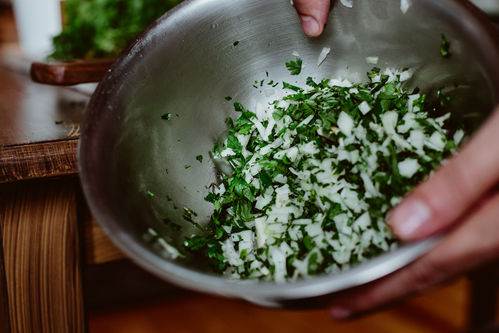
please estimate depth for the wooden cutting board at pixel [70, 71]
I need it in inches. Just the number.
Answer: 12.4
